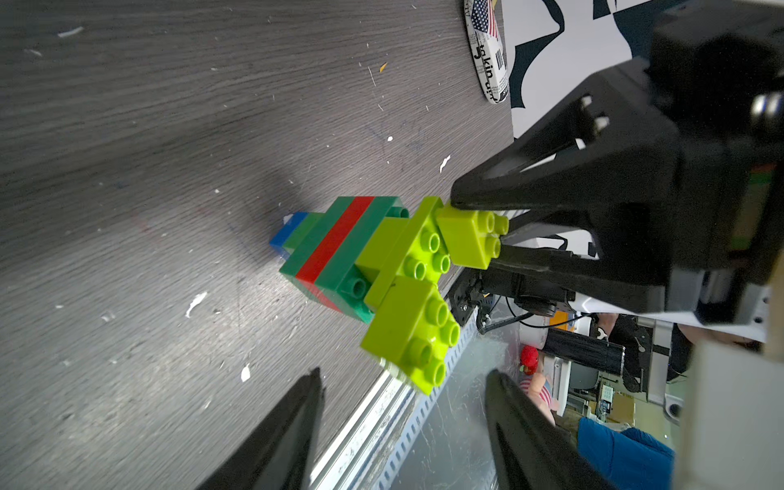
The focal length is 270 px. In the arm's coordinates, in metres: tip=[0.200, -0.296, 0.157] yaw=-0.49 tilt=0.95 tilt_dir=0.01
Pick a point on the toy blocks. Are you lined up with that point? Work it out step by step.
Toy blocks: at (339, 250)
Going straight down, the gripper lands at: (237, 307)
Offset right in the picture ≈ 0.023 m
Offset up in the picture ≈ 0.040 m
Picture right, in the arm's axes = (cos(yaw), sin(yaw)) = (cos(-0.49), sin(-0.49)) = (0.882, -0.471)
Picture up, in the arm's axes = (-sin(yaw), cos(yaw)) = (0.471, 0.882)
Move = offset right * picture right + offset up * picture up = 0.023 * (0.882, -0.471) + 0.040 * (0.471, 0.882) = (0.039, 0.024) m
New position = tip + move = (0.200, -0.296) + (0.039, 0.024) = (0.239, -0.272) m
Distance to move = sqrt(0.039^2 + 0.024^2) = 0.046 m
Lined up (within 0.02 m)? 0.046 >= 0.02, so no
